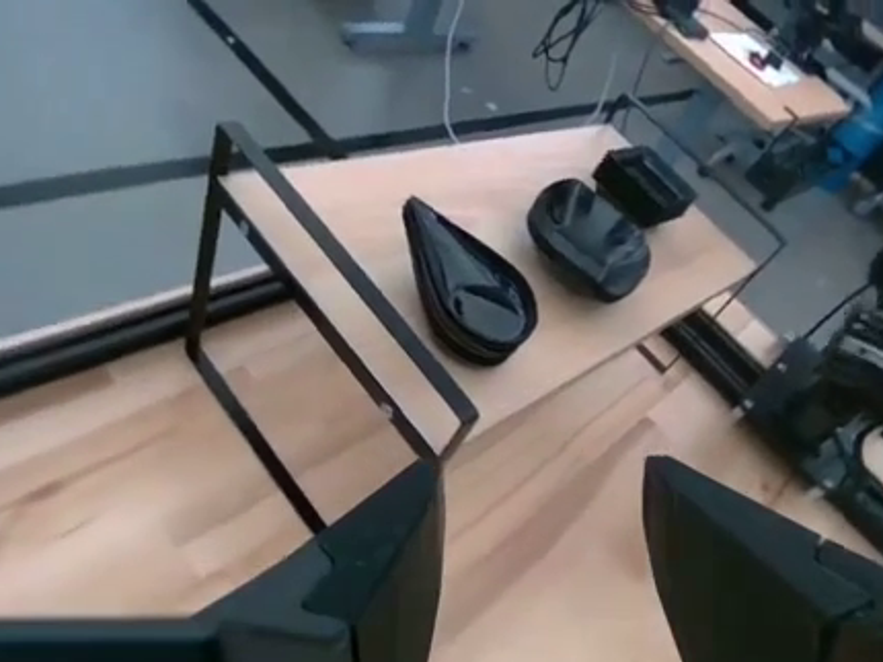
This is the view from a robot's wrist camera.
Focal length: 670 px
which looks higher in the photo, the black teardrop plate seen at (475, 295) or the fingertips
the black teardrop plate seen at (475, 295)
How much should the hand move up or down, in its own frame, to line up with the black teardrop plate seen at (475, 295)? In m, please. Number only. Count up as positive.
-0.021
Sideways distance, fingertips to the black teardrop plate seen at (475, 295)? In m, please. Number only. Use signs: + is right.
-0.017
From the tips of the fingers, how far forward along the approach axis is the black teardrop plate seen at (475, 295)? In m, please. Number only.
0.236
